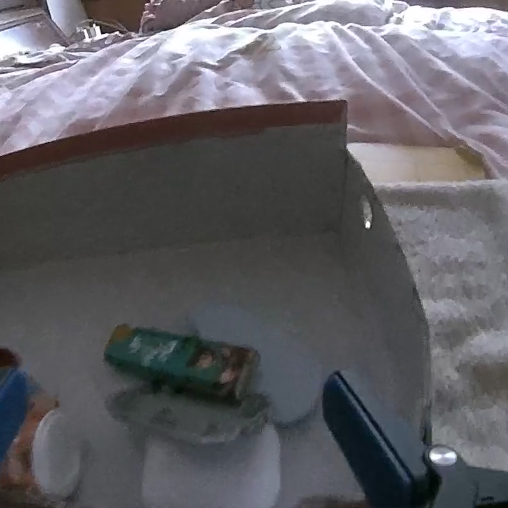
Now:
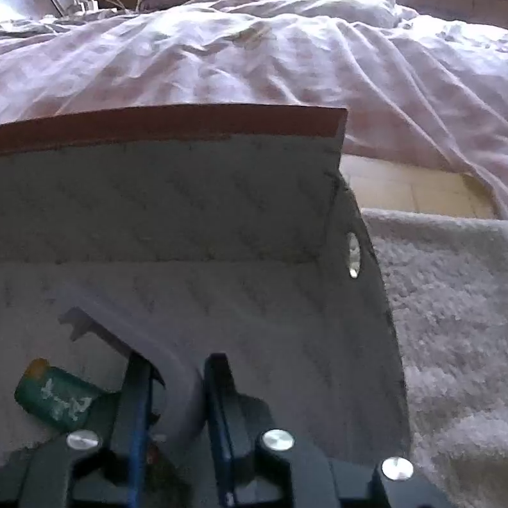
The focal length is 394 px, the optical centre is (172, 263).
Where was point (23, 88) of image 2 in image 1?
[54, 114]
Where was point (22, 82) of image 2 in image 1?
[52, 108]
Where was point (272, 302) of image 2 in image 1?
[308, 262]
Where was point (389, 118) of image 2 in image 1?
[387, 108]
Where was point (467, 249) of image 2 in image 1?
[463, 207]
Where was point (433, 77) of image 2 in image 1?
[424, 66]
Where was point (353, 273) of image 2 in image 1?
[368, 224]
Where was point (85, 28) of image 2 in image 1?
[101, 54]
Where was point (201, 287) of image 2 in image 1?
[248, 256]
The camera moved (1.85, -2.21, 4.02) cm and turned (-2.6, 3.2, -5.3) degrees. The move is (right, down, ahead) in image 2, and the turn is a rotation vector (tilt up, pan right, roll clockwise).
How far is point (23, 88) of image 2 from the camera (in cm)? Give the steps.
Same point in image 1: (54, 114)
Lens distortion: too large to triangulate
Depth by eye ≈ 41.6 cm
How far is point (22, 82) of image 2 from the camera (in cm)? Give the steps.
Same point in image 1: (52, 108)
Lens distortion: too large to triangulate
Depth by eye ≈ 42.8 cm
